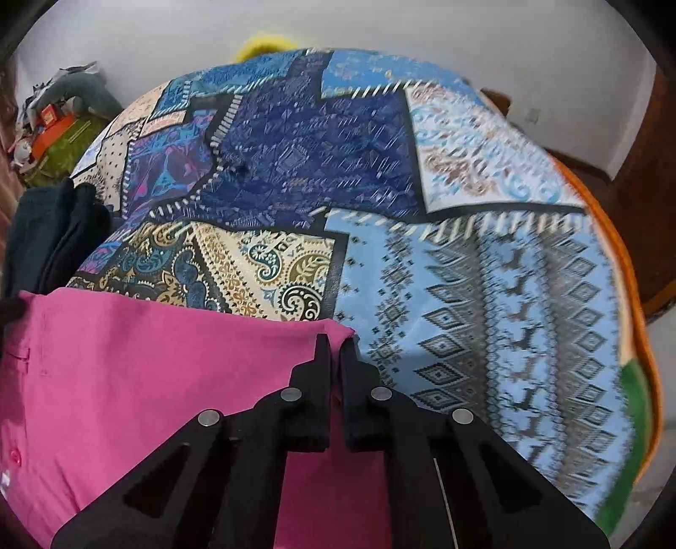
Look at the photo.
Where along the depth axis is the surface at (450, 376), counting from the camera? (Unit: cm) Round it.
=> 11
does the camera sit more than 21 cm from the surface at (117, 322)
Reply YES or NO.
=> NO
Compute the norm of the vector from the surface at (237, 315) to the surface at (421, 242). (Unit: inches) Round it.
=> 4
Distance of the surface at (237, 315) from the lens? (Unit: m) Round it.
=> 0.12
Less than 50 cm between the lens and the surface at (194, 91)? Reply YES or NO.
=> YES
